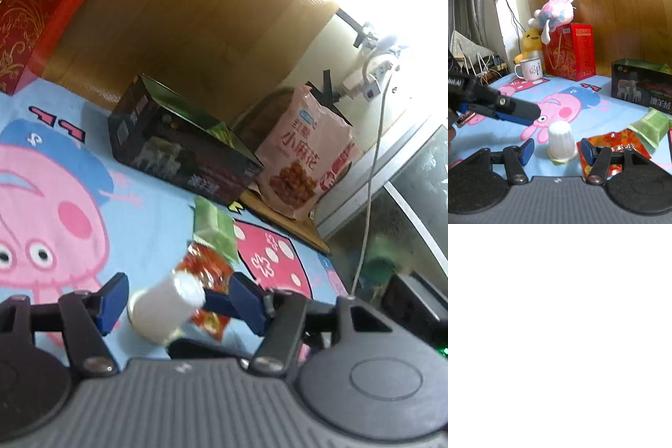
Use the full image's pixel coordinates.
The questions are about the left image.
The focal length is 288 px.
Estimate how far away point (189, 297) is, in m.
0.18
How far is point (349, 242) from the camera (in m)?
0.71
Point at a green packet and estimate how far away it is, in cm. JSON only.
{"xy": [214, 228], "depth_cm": 30.7}
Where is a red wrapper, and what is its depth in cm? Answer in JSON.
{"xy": [207, 270], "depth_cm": 26.6}
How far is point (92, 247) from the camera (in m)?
0.21
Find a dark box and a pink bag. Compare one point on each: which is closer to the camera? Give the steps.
Dark box: pixel (176, 155), depth ≈ 33.7 cm
Pink bag: pixel (303, 155), depth ≈ 49.9 cm
Depths: 33.7 < 49.9
Answer: dark box
